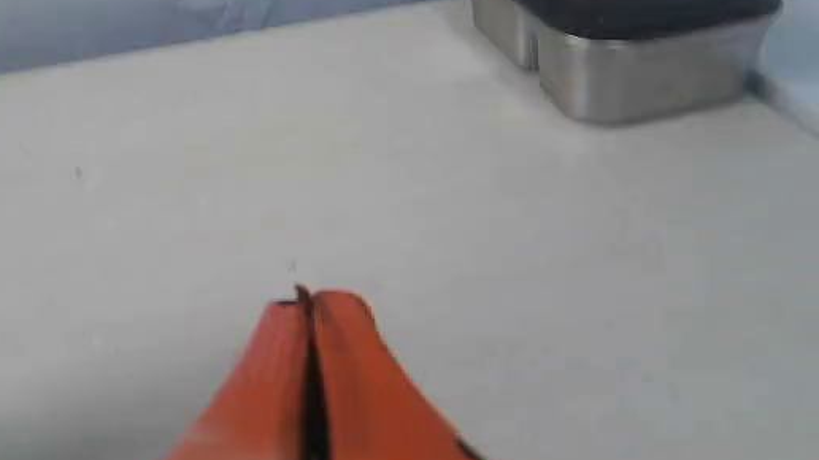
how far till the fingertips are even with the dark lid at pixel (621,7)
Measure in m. 0.375m
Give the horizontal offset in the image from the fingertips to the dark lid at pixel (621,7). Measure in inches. Right 7.6in
